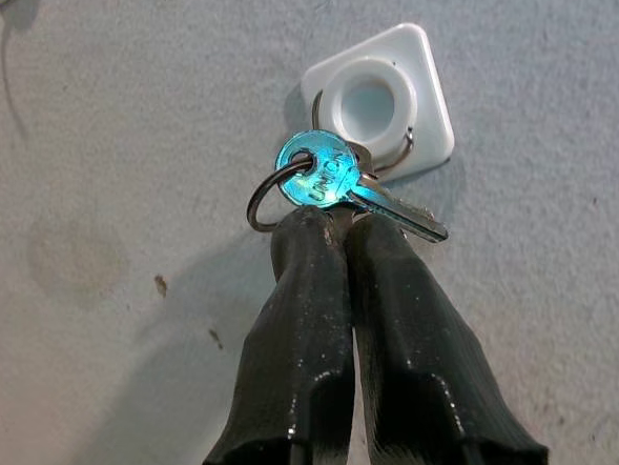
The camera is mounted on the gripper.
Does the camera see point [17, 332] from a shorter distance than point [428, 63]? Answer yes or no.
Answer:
no
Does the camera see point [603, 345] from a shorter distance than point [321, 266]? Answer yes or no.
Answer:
no
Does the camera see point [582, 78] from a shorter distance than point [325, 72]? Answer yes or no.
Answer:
yes
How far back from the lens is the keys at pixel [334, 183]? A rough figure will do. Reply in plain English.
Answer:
The keys at pixel [334, 183] has a depth from the camera of 11cm.
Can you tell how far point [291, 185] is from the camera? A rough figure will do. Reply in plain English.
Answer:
In camera coordinates, point [291, 185] has a depth of 11cm.
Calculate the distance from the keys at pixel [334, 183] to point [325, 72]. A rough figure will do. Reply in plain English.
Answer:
The distance separating the keys at pixel [334, 183] and point [325, 72] is roughly 4cm.
